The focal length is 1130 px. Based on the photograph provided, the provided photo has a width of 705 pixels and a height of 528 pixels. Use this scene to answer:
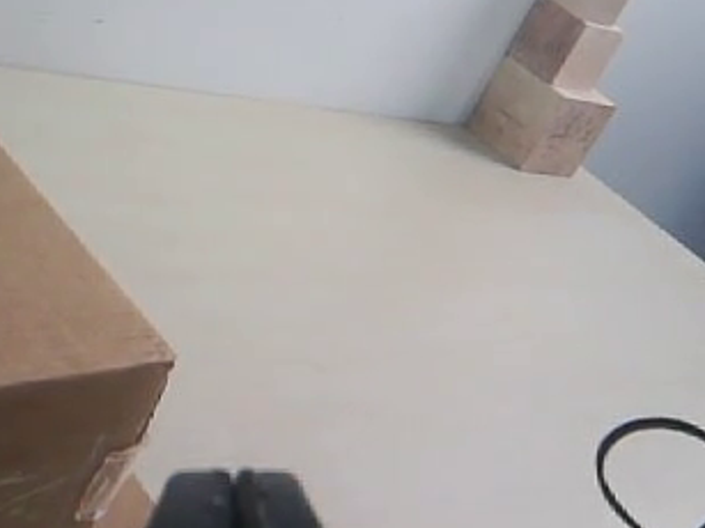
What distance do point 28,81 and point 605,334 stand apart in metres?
0.433

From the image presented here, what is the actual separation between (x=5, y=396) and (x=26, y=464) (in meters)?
0.036

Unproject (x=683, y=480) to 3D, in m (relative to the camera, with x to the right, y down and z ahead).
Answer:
(0.189, 0.125, 0.684)

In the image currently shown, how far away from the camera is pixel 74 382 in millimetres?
327

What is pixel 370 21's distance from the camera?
92.1cm

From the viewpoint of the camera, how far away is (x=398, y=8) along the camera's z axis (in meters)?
0.929

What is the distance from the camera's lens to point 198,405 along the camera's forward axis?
522 millimetres

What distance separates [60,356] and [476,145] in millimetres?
757

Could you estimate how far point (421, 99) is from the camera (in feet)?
3.361

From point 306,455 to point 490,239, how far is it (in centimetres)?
37.7

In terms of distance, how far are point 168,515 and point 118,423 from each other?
0.862 ft

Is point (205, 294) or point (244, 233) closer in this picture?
point (205, 294)

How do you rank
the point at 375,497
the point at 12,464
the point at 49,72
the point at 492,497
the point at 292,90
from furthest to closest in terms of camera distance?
the point at 292,90 > the point at 49,72 > the point at 492,497 > the point at 375,497 > the point at 12,464

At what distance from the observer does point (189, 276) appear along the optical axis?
0.617 m

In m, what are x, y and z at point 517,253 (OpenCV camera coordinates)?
(0.123, -0.008, 0.870)

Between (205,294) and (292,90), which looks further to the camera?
(292,90)

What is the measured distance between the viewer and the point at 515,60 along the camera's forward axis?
1051 millimetres

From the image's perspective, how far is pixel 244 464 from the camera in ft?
1.645

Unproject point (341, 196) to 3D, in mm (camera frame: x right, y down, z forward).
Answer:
(-8, -48, 808)

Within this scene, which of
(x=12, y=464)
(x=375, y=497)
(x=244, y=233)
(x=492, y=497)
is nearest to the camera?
(x=12, y=464)

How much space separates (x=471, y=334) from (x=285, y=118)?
0.265 m

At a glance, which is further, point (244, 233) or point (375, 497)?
point (244, 233)

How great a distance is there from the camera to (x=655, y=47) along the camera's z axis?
1196 millimetres
